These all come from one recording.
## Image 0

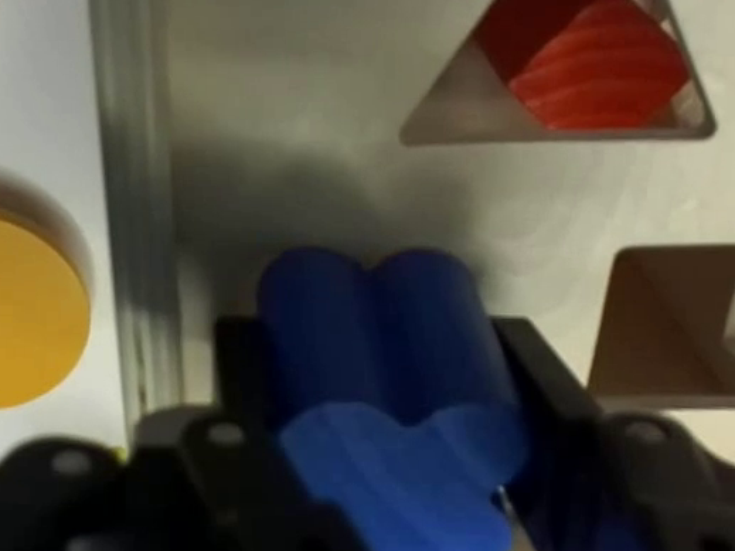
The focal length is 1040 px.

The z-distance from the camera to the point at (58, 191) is 0.30 m.
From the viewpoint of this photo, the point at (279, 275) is 0.16 m away.
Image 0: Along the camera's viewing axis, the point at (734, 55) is 0.17 m out.
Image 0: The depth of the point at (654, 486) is 0.12 m.
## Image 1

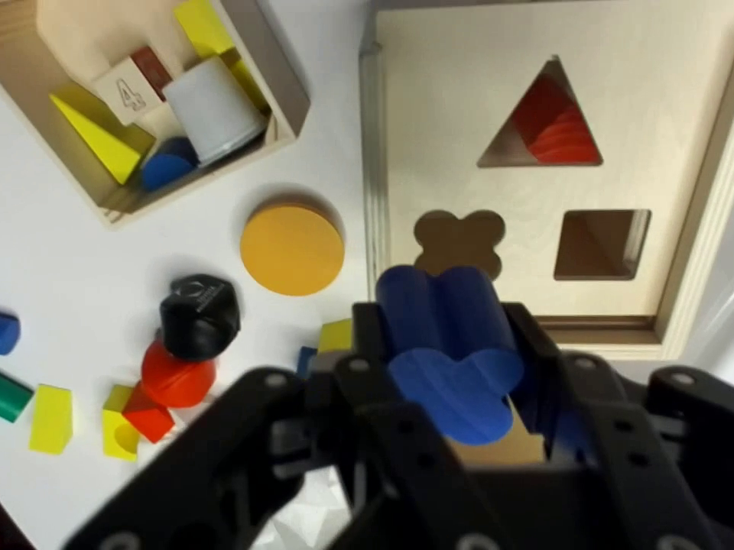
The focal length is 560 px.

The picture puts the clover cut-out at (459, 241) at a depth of 0.25 m.
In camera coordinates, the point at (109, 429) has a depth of 0.46 m.
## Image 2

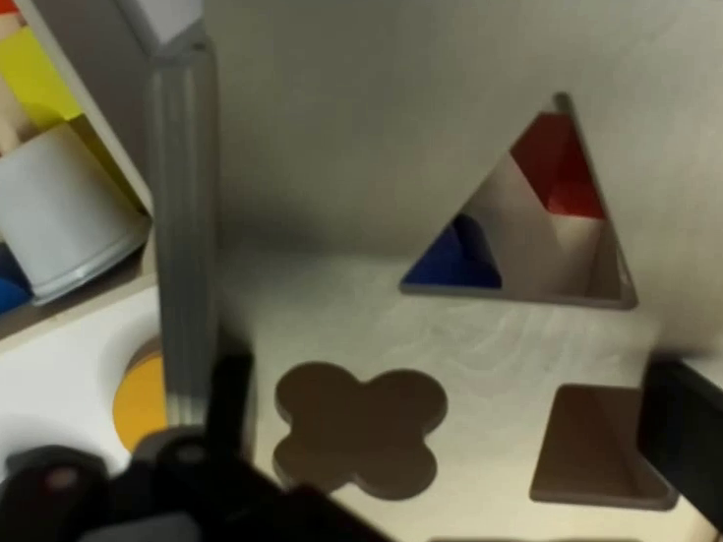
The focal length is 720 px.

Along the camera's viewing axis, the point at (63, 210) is 0.22 m out.
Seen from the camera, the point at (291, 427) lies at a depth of 0.16 m.
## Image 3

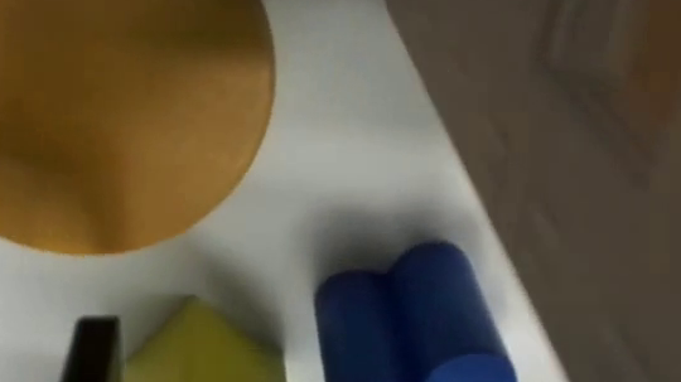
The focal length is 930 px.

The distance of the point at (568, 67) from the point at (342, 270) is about 0.12 m.
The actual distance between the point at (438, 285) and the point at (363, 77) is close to 0.04 m.
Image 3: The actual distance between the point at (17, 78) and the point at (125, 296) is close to 0.06 m.
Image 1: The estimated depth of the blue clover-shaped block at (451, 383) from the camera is 0.14 m.
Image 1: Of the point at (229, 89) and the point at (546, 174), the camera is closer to the point at (546, 174).
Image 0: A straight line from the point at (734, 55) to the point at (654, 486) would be 0.08 m long.
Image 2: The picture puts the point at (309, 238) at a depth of 0.14 m.
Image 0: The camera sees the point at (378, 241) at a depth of 0.17 m.
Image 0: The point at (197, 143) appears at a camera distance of 0.15 m.
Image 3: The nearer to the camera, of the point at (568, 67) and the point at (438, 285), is the point at (568, 67).
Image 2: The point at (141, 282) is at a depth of 0.22 m.
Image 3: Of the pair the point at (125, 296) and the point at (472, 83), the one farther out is the point at (125, 296).
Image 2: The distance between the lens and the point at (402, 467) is 0.16 m.
